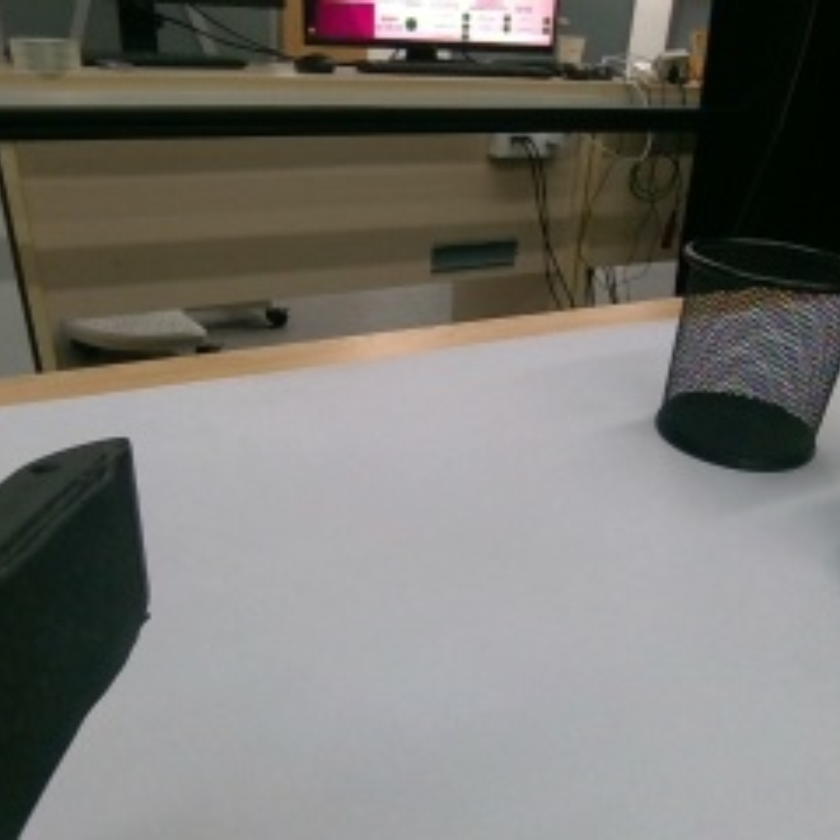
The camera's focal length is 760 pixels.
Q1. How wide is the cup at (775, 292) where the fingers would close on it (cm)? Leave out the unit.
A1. 7.6

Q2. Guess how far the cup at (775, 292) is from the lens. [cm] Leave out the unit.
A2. 34.2

